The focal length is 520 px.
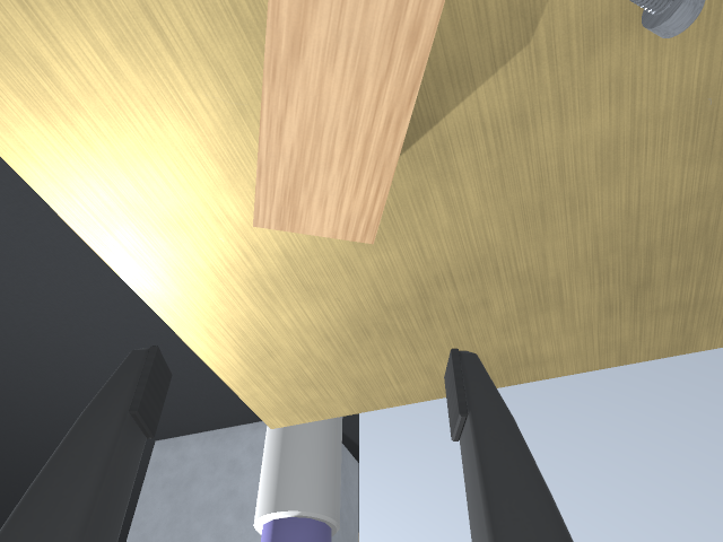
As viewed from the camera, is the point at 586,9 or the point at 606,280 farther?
the point at 606,280

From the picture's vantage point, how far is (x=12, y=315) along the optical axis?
1288 mm

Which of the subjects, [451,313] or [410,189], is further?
[451,313]

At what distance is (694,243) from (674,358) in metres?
0.396

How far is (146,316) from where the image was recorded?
129.3cm

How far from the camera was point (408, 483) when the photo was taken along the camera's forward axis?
2.033 ft

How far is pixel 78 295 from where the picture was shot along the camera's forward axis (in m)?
1.235

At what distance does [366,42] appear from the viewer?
161 millimetres

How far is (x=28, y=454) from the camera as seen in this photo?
1.833m

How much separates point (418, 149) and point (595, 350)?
0.676ft

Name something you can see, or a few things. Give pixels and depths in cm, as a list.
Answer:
- block (337, 111): 17.8 cm

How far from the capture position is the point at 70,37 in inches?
8.04

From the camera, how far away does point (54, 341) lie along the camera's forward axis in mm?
1365

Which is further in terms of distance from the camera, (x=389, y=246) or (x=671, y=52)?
(x=389, y=246)

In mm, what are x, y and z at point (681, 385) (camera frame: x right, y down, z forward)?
(362, 129, 589)

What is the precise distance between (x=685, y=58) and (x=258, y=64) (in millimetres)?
173

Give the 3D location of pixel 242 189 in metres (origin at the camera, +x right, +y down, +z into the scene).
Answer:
(-0.059, -0.040, 0.257)

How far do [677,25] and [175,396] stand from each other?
5.250ft
